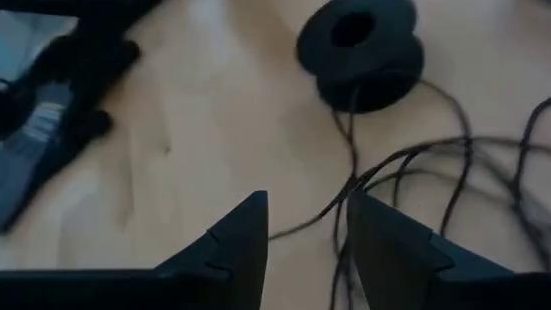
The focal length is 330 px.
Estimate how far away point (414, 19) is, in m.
0.162
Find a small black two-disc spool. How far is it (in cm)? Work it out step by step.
Pixel: (359, 47)
Edge pixels: (316, 79), (416, 19)
Apparent span = √((416 − 316)² + (79 − 19)²) = 117 px
Actual span ≈ 5.8 cm
Distance from the camera = focal length × actual span ÷ apparent span = 330 × 5.8 ÷ 117 = 16.4 cm
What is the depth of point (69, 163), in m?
0.325
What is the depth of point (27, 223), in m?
0.310
